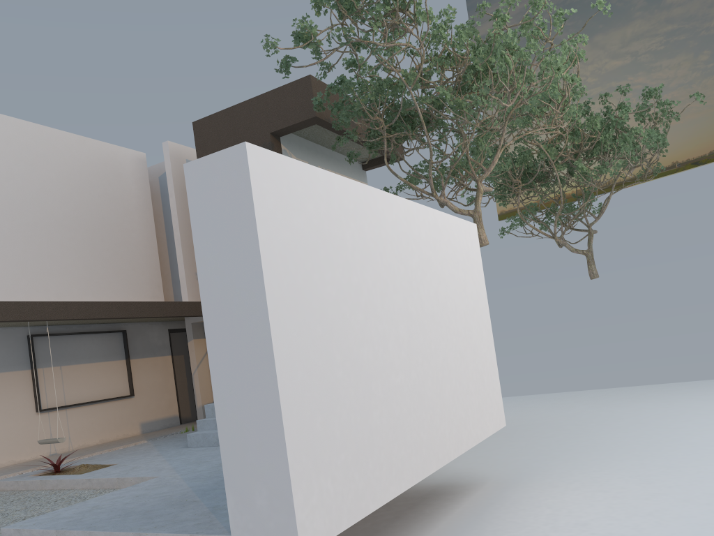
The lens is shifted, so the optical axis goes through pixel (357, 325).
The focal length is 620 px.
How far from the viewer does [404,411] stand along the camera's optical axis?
480 cm

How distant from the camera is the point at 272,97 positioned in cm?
1089

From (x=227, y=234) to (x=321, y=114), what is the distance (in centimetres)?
773

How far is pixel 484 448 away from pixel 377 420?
5352 millimetres

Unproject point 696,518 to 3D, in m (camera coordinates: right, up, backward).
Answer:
(2.77, -1.56, -5.02)

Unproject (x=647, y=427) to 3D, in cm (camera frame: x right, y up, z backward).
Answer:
(433, -151, -917)

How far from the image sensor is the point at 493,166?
9.40 meters

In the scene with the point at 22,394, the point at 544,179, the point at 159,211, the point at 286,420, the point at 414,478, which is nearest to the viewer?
the point at 286,420

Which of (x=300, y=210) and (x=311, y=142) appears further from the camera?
(x=311, y=142)

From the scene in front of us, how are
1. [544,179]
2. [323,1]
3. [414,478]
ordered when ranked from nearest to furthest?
[414,478]
[323,1]
[544,179]

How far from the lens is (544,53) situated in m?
7.61

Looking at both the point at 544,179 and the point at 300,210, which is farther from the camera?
the point at 544,179

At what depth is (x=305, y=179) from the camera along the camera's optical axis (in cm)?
401

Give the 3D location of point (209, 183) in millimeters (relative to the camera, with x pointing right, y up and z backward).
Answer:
(-871, 840, -3636)

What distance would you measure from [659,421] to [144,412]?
9.24 metres

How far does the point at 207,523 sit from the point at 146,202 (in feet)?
33.7

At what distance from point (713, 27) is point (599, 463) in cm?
1505

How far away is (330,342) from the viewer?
400 cm

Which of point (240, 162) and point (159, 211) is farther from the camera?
point (159, 211)

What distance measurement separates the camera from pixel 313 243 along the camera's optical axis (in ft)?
13.1

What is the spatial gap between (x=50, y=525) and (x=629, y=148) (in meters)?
12.1

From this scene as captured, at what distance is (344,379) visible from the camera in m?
4.08

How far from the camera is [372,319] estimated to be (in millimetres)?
4557
